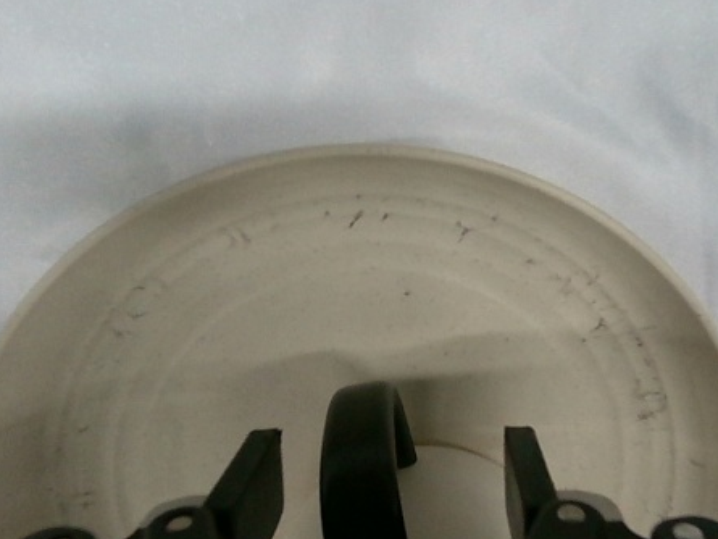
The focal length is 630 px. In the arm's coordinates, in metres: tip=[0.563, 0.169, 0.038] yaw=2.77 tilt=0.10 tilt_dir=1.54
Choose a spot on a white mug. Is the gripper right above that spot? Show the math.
White mug: at (455, 484)
Spot straight below the gripper: (391, 455)
Gap right in the picture: about 0.018 m
Gap up in the picture: about -0.015 m
Picture right, in the arm's axes = (cos(yaw), sin(yaw)) = (cos(2.77), sin(2.77)) = (-0.932, 0.363)
Picture up, in the arm's axes = (-sin(yaw), cos(yaw)) = (-0.363, -0.932)
Move = gap right * picture right + gap up * picture up = 0.018 * (-0.932, 0.363) + (-0.015) * (-0.363, -0.932) = (-0.011, 0.021) m
Goal = tip + move = (0.563, 0.169) + (-0.011, 0.021) = (0.552, 0.190) m
Length of the move = sqrt((-0.011)^2 + 0.021^2) = 0.024 m
Lined up (within 0.02 m)? 0.024 >= 0.02, so no
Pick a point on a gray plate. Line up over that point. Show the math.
Gray plate: at (365, 276)
Spot straight below the gripper: (391, 455)
Gap right in the picture: about -0.007 m
Gap up in the picture: about 0.040 m
Picture right, in the arm's axes = (cos(yaw), sin(yaw)) = (cos(2.77), sin(2.77)) = (-0.932, 0.363)
Picture up, in the arm's axes = (-sin(yaw), cos(yaw)) = (-0.363, -0.932)
Move = gap right * picture right + gap up * picture up = -0.007 * (-0.932, 0.363) + 0.040 * (-0.363, -0.932) = (-0.008, -0.040) m
Goal = tip + move = (0.563, 0.169) + (-0.008, -0.040) = (0.555, 0.129) m
Length of the move = sqrt((-0.008)^2 + (-0.040)^2) = 0.041 m
Lined up already (within 0.02 m)? 0.041 >= 0.02, so no
